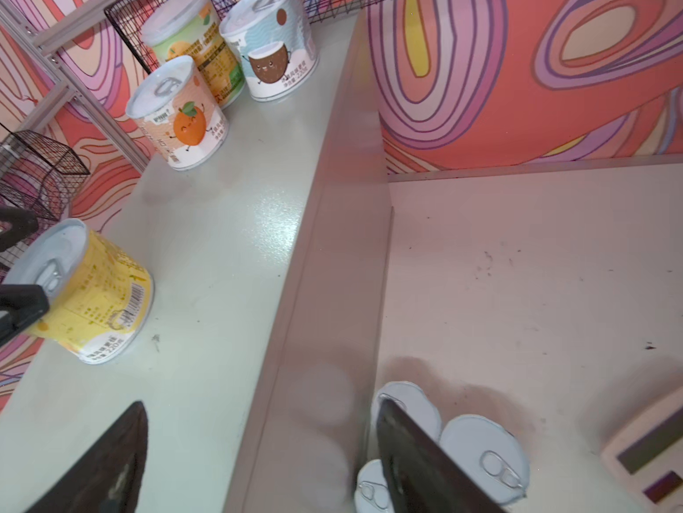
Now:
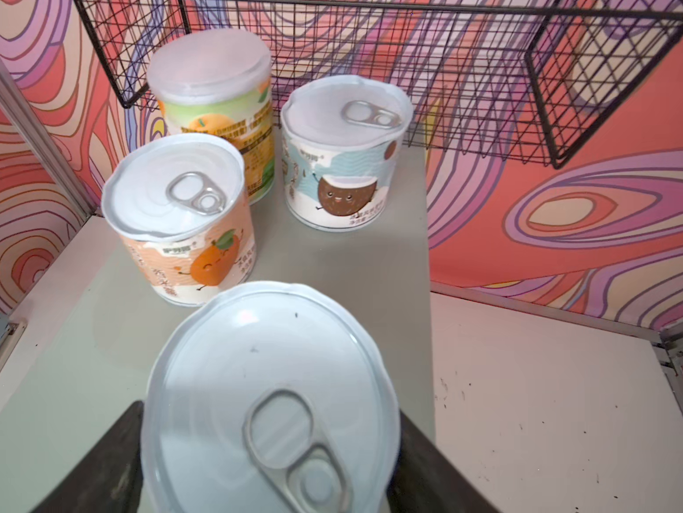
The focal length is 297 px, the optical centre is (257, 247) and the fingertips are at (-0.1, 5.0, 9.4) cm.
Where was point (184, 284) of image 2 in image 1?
[177, 147]
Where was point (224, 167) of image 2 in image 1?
[183, 69]
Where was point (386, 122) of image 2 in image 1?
out of view
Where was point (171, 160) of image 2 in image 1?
[158, 78]
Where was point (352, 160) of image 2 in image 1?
[256, 33]
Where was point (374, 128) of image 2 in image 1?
[268, 7]
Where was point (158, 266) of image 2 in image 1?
[158, 136]
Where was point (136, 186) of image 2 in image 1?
[142, 98]
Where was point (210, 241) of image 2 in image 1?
[177, 108]
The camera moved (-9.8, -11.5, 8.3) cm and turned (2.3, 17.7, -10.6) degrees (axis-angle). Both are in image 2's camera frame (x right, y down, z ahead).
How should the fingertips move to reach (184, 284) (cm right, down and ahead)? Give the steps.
Same point in image 1: (177, 147)
Lens distortion: small, but non-square pixels can throw off triangulation
Depth: about 16.3 cm
Right of the camera = (x - centre x) * depth / focal length = (184 - 257) * 16.3 / 297 = -4.0 cm
Down from the camera = (y - centre y) * depth / focal length = (284 - 247) * 16.3 / 297 = 2.0 cm
From the fingertips = (right, down, depth) - fingertips = (-4.0, 2.0, 16.3) - (-0.1, 5.0, 9.4) = (-3.9, -3.0, 6.9) cm
If I closed now, would that point be between the fingertips? no
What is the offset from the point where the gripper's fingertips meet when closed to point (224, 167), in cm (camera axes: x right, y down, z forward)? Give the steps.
Same point in image 1: (183, 69)
Lens distortion: small, but non-square pixels can throw off triangulation
Depth: about 16.0 cm
Right of the camera: about -1.8 cm
Down from the camera: about -4.1 cm
From the fingertips = (right, down, depth) - fingertips = (-1.8, -4.1, 16.0) - (-0.1, 5.0, 9.4) = (-1.7, -9.1, 6.6) cm
If I closed now, would that point be between the fingertips? no
